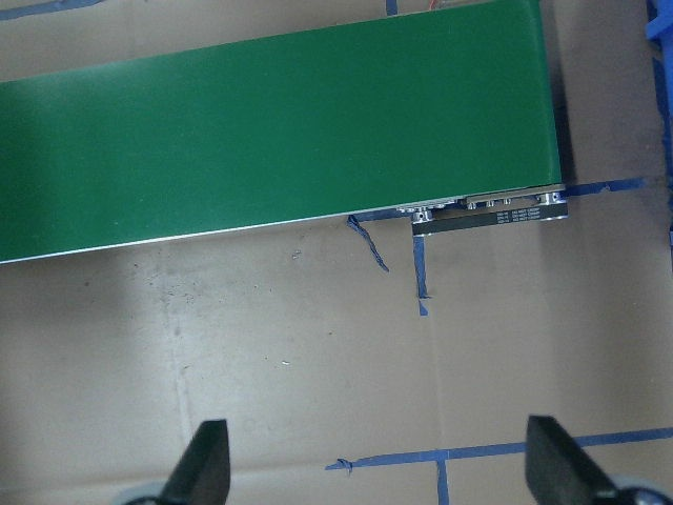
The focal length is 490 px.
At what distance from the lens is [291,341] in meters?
0.480

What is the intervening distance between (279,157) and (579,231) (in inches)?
11.35

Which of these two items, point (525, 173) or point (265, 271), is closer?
point (525, 173)

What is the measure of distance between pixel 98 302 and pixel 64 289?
37 mm

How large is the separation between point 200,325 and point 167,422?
0.104 meters

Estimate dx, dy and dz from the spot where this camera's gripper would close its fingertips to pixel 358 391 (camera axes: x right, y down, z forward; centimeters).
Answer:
(0.7, 7.9, 31.8)

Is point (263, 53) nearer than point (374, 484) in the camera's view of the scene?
Yes

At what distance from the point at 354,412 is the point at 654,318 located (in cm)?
29.9

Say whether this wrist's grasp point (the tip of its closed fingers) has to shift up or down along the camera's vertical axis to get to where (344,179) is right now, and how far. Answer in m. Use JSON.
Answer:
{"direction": "up", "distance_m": 0.117}

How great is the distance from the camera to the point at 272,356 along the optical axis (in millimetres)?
481

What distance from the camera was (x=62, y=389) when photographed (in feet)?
1.620

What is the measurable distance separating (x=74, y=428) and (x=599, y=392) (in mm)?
521

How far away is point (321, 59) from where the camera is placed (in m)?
0.397

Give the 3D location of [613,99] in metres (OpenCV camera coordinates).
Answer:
(0.255, -0.142, 0.453)

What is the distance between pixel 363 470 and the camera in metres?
0.481

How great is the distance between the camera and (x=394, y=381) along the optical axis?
47.6cm

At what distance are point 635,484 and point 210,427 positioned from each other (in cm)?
49.0

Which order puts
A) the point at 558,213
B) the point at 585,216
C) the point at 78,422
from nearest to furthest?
the point at 558,213 → the point at 585,216 → the point at 78,422

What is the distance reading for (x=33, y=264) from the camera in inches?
19.27

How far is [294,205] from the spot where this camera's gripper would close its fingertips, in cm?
26.5

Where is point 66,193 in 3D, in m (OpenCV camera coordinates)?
(-0.230, -0.050, 0.413)

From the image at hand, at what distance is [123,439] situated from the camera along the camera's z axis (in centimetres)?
49.3

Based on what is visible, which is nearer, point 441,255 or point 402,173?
point 402,173

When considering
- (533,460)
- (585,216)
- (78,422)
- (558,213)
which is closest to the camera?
(533,460)

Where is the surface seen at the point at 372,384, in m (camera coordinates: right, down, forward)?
(0.033, 0.129, 0.477)

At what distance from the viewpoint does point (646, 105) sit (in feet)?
1.482

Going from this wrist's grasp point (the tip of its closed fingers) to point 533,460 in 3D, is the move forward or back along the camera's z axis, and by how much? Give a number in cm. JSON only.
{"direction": "back", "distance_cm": 2.0}
